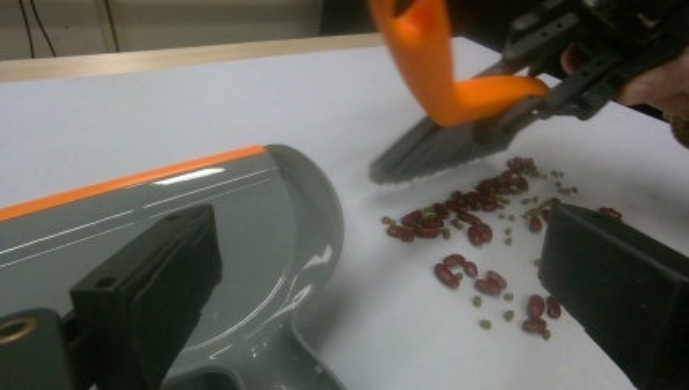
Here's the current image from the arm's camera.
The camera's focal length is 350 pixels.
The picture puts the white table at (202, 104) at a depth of 30.3 cm.
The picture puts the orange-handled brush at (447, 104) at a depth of 18.1 cm.
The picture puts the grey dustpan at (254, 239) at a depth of 19.8 cm.
